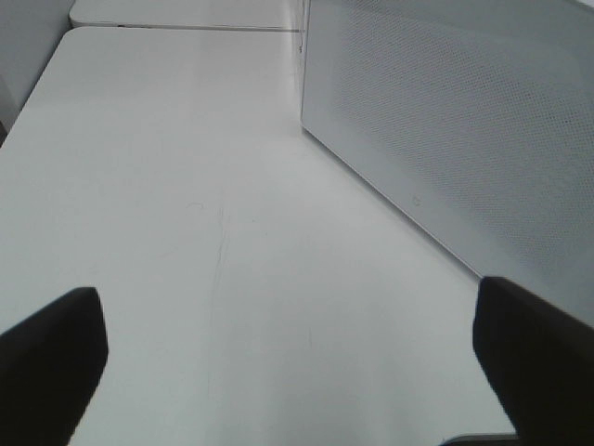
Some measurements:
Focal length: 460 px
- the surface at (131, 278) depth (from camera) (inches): 16.2
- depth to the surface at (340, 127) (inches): 19.1
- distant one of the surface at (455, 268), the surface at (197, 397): surface at (455, 268)
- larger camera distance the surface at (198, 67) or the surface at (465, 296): surface at (198, 67)
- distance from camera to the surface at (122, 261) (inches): 16.7
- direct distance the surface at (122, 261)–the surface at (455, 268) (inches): 12.1
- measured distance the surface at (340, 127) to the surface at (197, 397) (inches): 11.4
